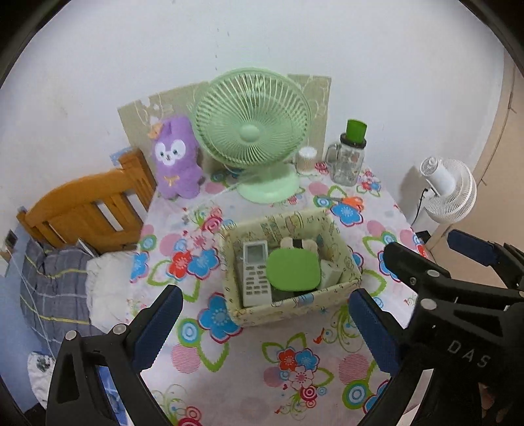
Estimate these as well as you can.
Between the green fan at pixel (x=252, y=131) and the purple plush at pixel (x=175, y=157), the one closer to the camera is the green fan.
The swab jar at pixel (x=306, y=160) is roughly 62 mm across.
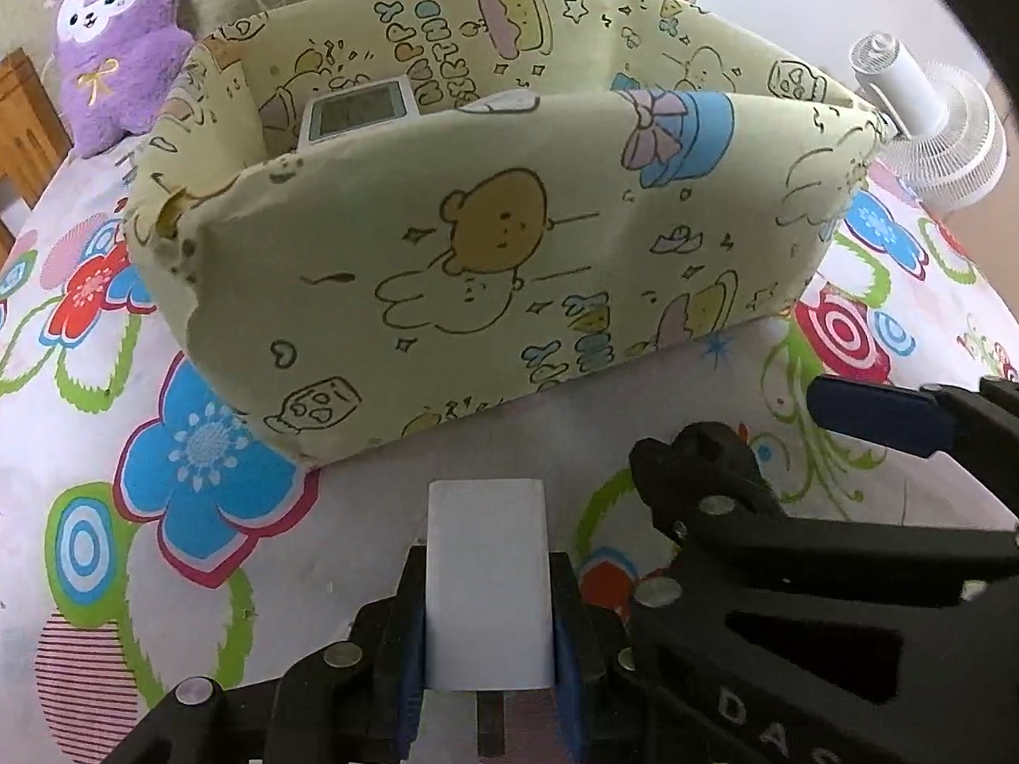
Between the floral counter at pixel (x=77, y=438) and the white block at pixel (x=488, y=586), the one closer to the camera is the white block.
The white block at pixel (x=488, y=586) is roughly 25 mm across.
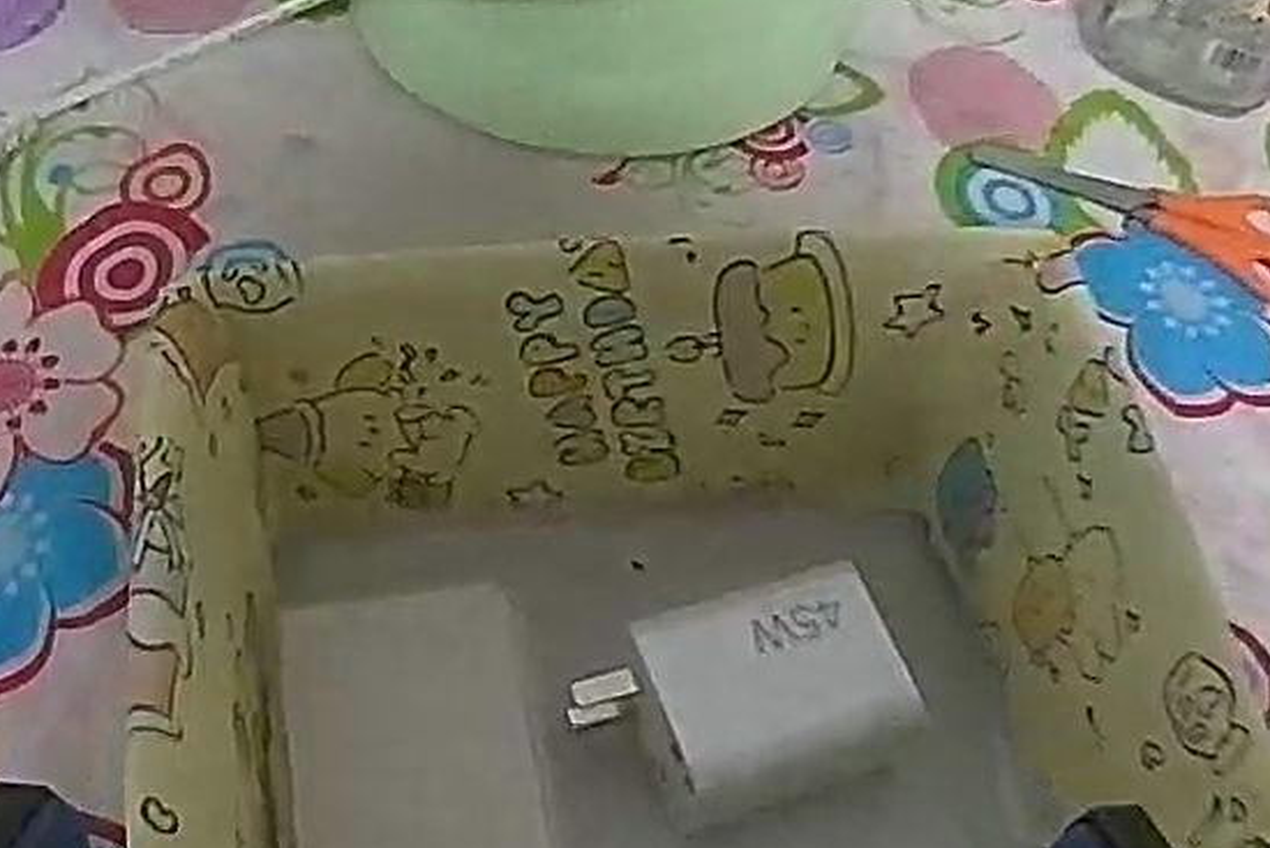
The white charger at pixel (x=760, y=682) is roughly 60 mm across.
